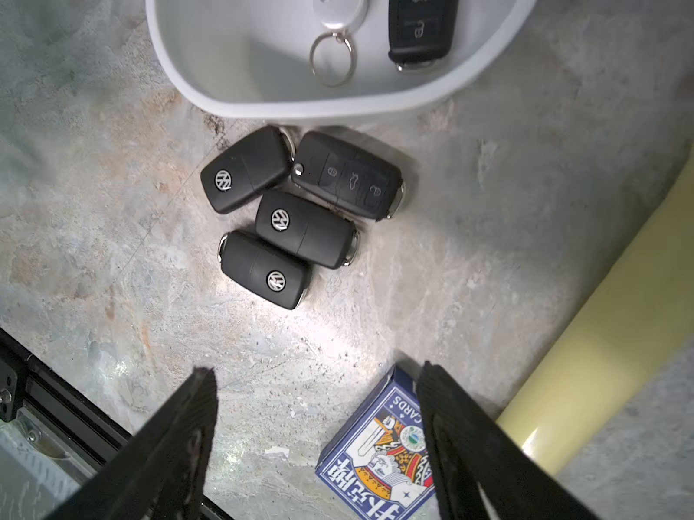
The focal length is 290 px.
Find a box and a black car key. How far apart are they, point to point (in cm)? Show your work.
Box: at (373, 464), depth ≈ 17.9 cm
Black car key: at (258, 266), depth ≈ 19.4 cm
Gap across the image ≈ 13.4 cm
Depth gap = 19.4 − 17.9 = 1.5 cm
Total distance = √(gap across the image² + depth gap²) = √(13.4² + 1.5²) = 13.5 cm
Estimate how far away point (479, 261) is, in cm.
17.2
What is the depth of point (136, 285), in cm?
24.2
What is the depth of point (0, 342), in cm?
29.6
